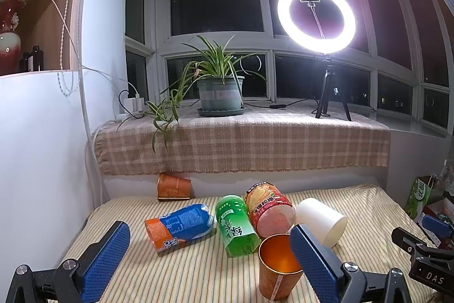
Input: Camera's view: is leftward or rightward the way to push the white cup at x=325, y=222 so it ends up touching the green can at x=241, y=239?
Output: leftward
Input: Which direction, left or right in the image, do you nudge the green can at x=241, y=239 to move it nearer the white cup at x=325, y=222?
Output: right
